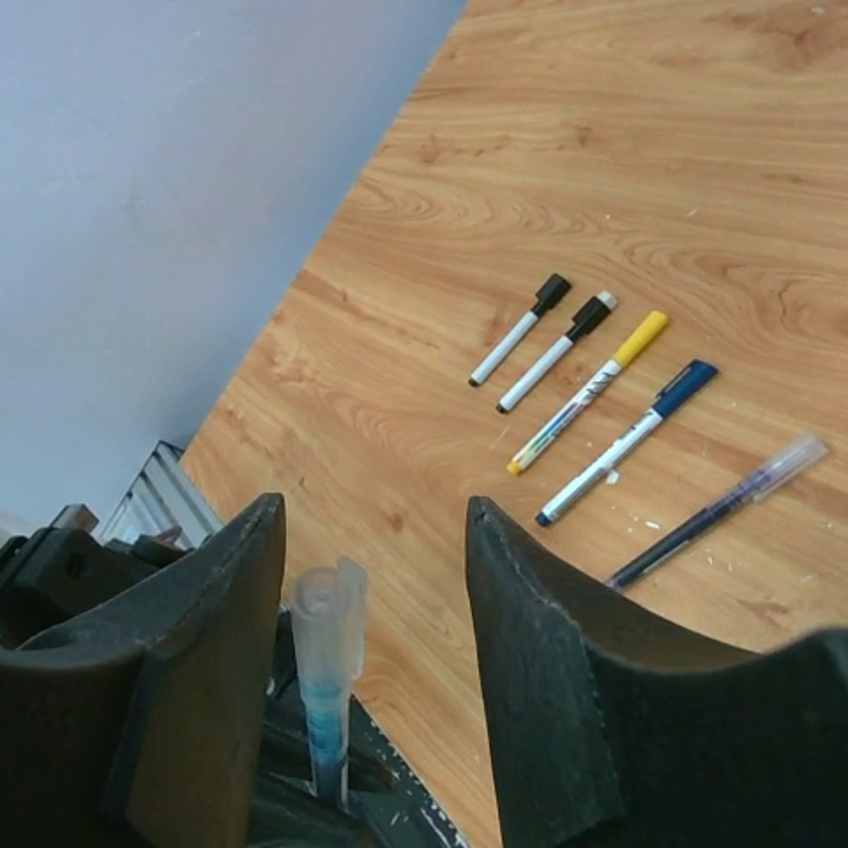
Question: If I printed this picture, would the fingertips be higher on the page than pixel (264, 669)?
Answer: Yes

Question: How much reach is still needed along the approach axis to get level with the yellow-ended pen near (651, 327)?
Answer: Approx. 24.7 centimetres

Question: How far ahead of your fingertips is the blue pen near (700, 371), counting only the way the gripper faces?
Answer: Approx. 20.1 centimetres

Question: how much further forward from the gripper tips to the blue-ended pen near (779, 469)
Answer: Approx. 12.9 centimetres

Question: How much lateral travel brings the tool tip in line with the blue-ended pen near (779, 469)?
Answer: Right 21.5 centimetres

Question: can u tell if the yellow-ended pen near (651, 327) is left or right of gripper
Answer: Right

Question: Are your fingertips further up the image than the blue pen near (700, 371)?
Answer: No

